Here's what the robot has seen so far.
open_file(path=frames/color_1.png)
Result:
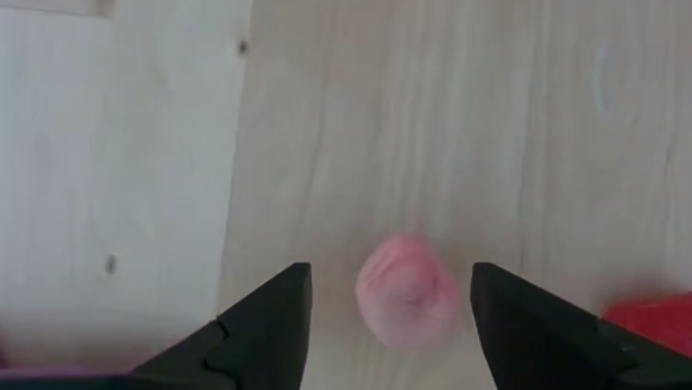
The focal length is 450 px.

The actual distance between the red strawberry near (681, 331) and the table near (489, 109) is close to 3 in.
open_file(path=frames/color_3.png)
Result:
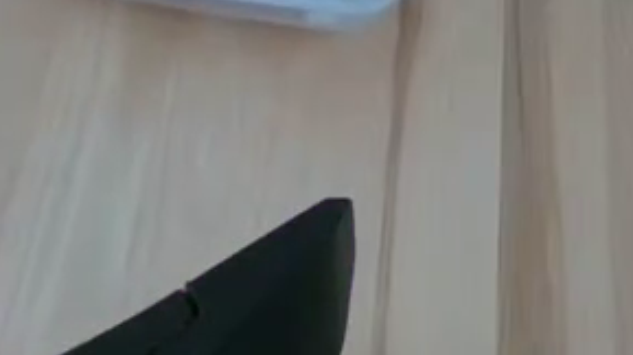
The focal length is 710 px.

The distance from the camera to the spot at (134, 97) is 12 in.
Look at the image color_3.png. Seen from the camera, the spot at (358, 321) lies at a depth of 11 in.
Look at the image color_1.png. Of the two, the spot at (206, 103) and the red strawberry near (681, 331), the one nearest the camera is the red strawberry near (681, 331).
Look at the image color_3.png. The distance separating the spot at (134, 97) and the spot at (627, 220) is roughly 8 in.
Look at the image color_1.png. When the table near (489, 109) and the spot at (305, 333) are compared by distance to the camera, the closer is the spot at (305, 333).
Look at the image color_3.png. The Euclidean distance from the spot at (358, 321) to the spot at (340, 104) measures 3 in.
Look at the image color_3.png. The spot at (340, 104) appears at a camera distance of 12 in.
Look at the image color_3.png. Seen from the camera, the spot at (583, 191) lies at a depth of 11 in.
